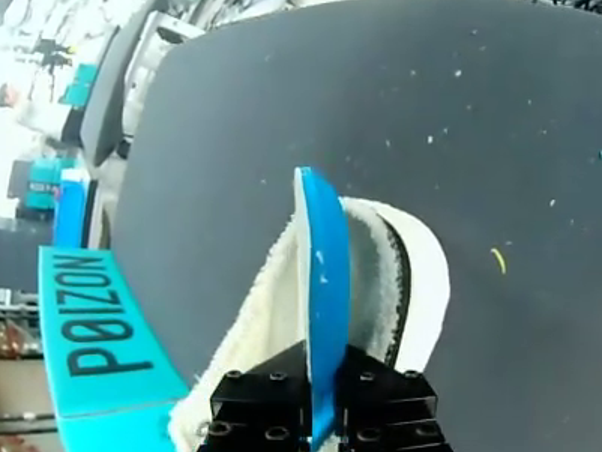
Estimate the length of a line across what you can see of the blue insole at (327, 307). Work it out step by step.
True size ~ 1.4 cm
Endpoints: (306, 309), (351, 306)
Apparent size = sqrt((351 - 306)**2 + (309 - 306)**2) = 45 px
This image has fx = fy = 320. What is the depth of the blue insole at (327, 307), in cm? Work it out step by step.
Distance = focal length * true size / apparent size = 320 * 1.4 / 45 = 10.0 cm
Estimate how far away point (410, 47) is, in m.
0.169
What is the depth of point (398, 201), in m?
0.168
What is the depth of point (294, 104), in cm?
22.7
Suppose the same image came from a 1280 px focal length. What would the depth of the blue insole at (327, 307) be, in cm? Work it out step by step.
Distance = focal length * true size / apparent size = 1280 * 1.4 / 45 = 39.8 cm
